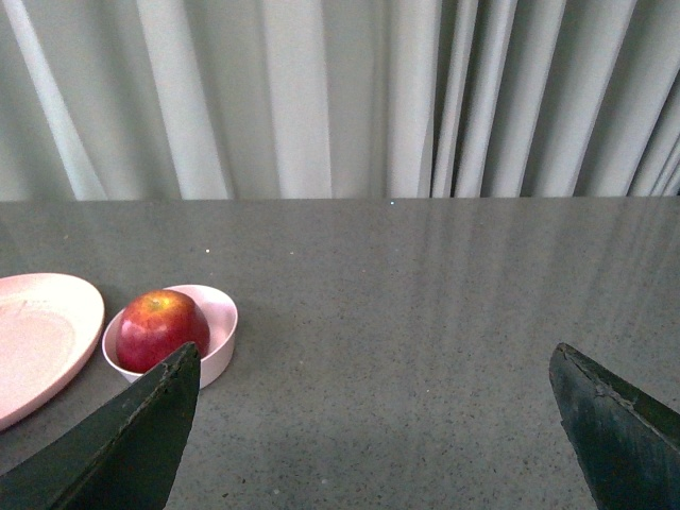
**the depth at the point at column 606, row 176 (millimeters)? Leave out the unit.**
692

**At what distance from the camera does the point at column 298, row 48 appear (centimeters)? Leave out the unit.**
58.2

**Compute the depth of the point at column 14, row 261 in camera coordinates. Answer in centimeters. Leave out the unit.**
55.6

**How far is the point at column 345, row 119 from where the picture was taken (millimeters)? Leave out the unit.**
643

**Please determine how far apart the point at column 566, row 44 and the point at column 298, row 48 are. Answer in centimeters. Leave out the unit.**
37.4

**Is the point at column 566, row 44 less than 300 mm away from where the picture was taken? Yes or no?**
no

